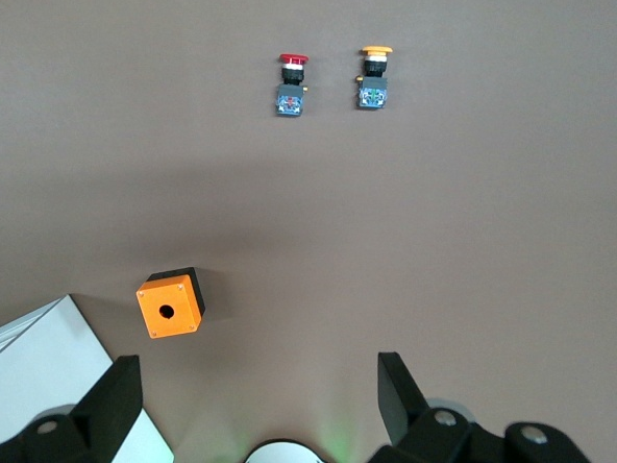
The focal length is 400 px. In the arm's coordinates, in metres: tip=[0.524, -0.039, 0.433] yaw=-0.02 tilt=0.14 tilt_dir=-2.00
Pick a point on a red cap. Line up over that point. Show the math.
Red cap: at (294, 58)
Going straight down, the gripper lands at: (291, 182)
Error right in the image ≈ 0.006 m
Error up in the image ≈ 0.167 m
Image right, in the arm's axes = (cos(yaw), sin(yaw)) = (cos(-0.02), sin(-0.02)) = (1.000, -0.020)
Image up, in the arm's axes = (-sin(yaw), cos(yaw)) = (0.020, 1.000)
Move = error right × image right + error up × image up = 0.006 × (1.000, -0.020) + 0.167 × (0.020, 1.000) = (0.009, 0.167) m
Goal = tip + move = (0.524, -0.039) + (0.009, 0.167) = (0.533, 0.128) m
Distance to move = √(0.009² + 0.167²) = 0.167 m
Already lined up (within 0.02 m)? 0.167 ≥ 0.02, so no
